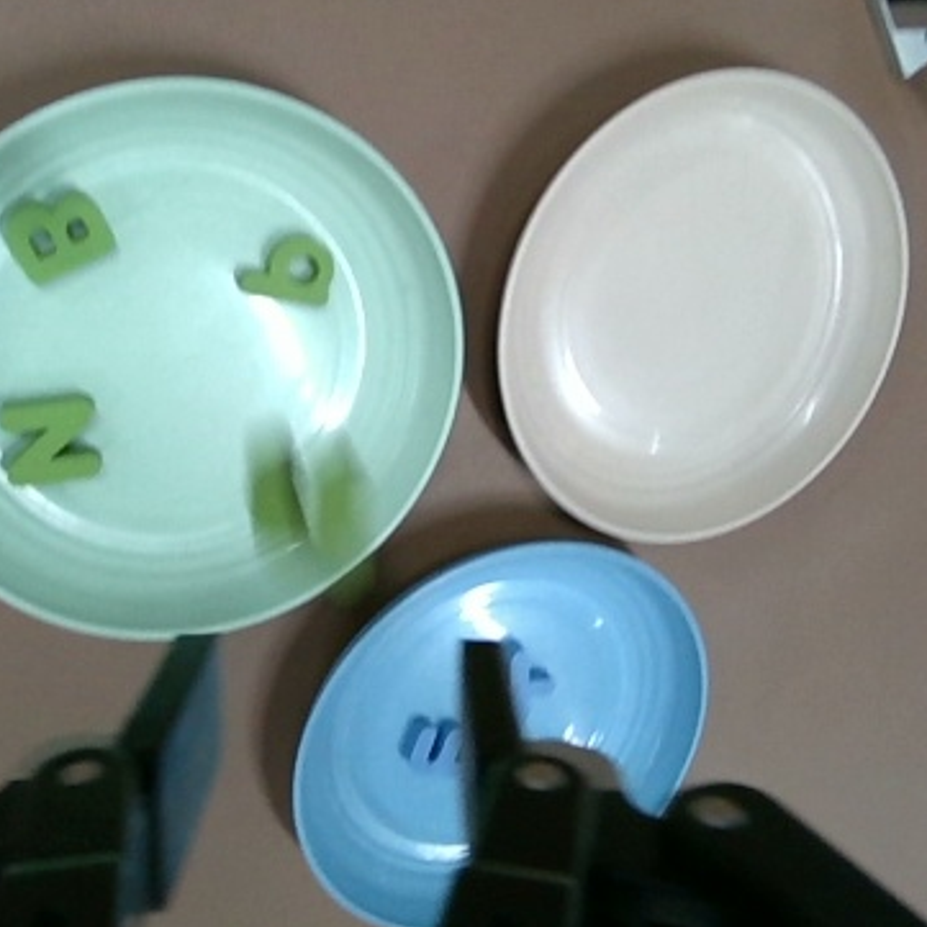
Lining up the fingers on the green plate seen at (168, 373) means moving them 7.3 cm left and 3.6 cm up.
